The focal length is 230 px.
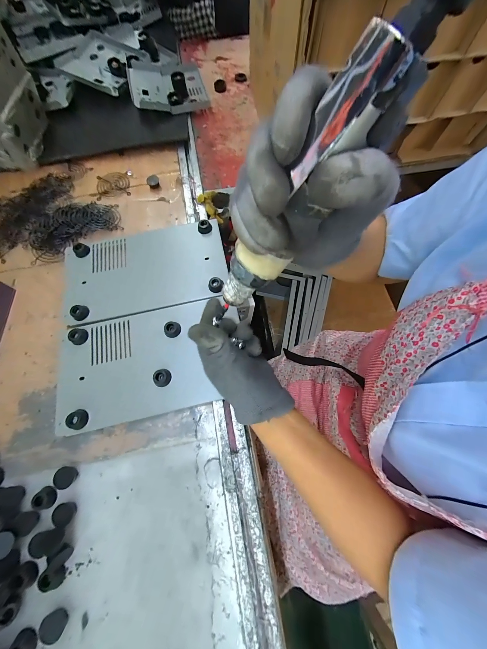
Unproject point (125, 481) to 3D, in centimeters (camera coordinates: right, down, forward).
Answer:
(-15.4, 20.5, 30.2)

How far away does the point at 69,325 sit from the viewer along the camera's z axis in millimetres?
361

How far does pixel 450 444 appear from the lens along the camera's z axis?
0.151m

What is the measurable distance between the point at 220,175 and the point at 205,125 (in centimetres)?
15.5

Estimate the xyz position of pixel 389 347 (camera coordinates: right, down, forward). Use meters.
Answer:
(0.146, 0.023, 0.231)

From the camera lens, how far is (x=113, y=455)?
311 millimetres

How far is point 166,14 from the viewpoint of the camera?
1.949ft

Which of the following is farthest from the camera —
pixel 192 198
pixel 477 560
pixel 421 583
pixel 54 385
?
pixel 192 198

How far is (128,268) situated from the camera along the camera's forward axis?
1.299 feet

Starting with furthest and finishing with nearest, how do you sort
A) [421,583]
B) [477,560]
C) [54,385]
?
1. [54,385]
2. [421,583]
3. [477,560]

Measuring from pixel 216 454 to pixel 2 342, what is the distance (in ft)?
1.206

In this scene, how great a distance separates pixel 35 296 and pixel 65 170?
0.958 feet

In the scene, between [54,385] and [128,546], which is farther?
[54,385]

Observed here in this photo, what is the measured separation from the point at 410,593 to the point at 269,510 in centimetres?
24.4

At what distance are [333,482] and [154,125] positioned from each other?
0.710 metres

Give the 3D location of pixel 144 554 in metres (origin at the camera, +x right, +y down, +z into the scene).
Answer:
(-0.117, 0.271, 0.273)

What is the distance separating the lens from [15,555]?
27.1 centimetres

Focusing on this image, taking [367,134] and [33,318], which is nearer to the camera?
[367,134]

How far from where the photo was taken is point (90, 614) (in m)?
0.265

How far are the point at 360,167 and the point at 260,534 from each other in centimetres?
37.2

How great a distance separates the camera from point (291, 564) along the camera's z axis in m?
0.353

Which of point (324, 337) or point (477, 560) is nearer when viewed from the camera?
point (477, 560)

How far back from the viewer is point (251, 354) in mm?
267
